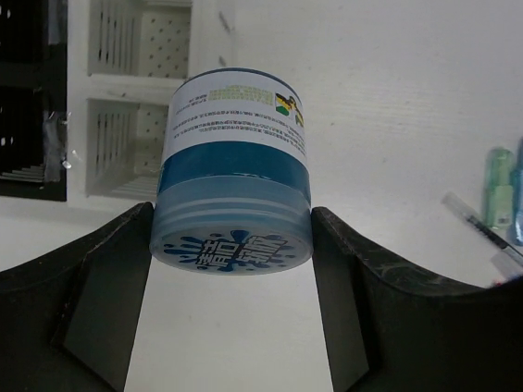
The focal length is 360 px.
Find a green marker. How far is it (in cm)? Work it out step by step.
Position in the image: (500, 190)
Edges: (499, 229), (502, 148)
Size in pixels = √((502 - 499)² + (229 - 148)²) = 81 px
Real size ≈ 8.6 cm
Depth = focal length · real size / size in pixels = 360 · 8.6 / 81 = 38.2 cm
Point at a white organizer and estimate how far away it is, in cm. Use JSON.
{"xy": [151, 18], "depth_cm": 35.9}
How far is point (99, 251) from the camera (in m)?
0.09
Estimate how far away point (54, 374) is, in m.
0.07
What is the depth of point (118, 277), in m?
0.10
